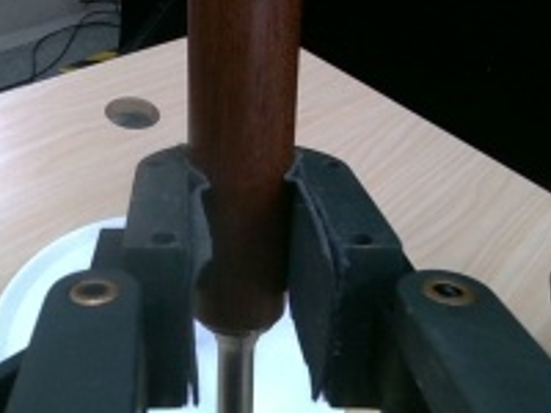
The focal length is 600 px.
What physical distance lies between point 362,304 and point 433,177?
50.0 cm

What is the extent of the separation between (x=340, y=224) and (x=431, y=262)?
1.344 feet

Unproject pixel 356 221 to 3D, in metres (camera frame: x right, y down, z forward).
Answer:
(0.011, 0.002, 0.083)

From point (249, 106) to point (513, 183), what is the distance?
0.54 metres

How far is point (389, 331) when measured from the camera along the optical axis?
3.10 inches

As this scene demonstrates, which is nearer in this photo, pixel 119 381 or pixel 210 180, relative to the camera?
pixel 119 381

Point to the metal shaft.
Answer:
(232,408)

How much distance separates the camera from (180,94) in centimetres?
56.3

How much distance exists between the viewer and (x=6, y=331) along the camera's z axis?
324 millimetres

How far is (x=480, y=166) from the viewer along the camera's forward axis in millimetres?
595

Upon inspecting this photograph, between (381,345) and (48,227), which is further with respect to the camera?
(48,227)

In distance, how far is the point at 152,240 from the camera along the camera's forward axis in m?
0.08

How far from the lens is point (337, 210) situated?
0.09m

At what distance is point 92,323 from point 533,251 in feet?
1.66

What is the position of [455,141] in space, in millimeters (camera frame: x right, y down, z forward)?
(173, -65, 615)

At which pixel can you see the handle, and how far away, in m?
(246, 61), 0.087 m

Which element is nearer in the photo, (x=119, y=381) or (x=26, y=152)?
(x=119, y=381)

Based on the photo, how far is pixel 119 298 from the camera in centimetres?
6.9

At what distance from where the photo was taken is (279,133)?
0.306 feet
